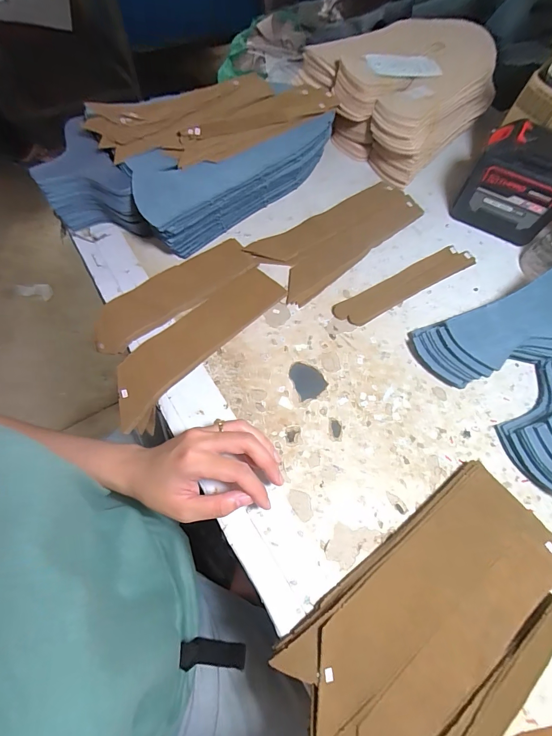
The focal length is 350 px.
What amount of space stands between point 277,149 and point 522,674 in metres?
0.56

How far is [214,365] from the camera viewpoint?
372mm

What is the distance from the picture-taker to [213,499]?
282mm

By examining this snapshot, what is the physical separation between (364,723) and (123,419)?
12.33 inches

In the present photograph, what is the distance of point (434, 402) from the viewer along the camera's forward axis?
36.7cm

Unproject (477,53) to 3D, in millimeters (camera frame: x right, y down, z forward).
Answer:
(296, -460, 507)

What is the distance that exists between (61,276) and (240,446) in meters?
1.60

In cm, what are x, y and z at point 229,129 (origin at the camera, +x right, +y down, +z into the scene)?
(-5.8, -29.9, 43.5)

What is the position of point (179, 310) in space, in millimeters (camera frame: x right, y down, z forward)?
(-110, -66, 396)

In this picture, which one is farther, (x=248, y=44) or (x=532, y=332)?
(x=248, y=44)

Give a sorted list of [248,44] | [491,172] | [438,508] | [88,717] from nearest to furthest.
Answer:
[88,717]
[438,508]
[491,172]
[248,44]

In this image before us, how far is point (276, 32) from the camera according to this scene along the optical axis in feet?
3.37

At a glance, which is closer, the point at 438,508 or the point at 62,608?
the point at 62,608

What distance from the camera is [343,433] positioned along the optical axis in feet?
1.14

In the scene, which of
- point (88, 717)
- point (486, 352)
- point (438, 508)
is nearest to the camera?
point (88, 717)

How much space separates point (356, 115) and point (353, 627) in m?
0.58

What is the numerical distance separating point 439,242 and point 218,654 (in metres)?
0.58

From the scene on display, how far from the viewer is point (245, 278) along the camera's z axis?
41.7 centimetres

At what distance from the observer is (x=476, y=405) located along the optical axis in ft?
1.21

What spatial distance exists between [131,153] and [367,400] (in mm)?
400

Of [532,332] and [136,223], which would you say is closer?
[532,332]

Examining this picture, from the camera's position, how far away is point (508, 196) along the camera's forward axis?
427 mm

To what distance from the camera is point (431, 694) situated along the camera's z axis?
247 mm
